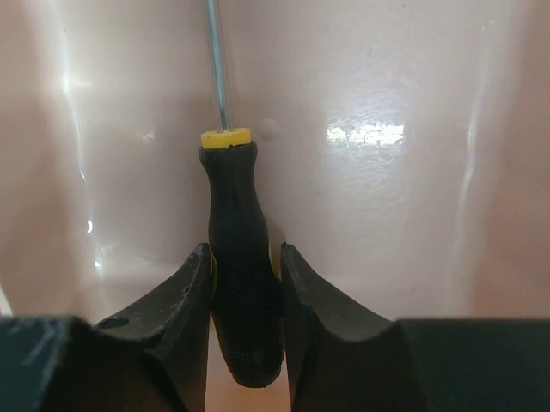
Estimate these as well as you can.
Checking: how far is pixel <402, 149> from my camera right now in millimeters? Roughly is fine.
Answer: ~139 mm
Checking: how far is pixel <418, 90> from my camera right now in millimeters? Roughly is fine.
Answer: ~133 mm
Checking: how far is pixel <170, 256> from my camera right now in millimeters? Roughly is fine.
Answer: ~153 mm
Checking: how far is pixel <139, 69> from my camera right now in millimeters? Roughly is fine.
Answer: ~130 mm
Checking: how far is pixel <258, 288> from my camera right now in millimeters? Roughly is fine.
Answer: ~133 mm
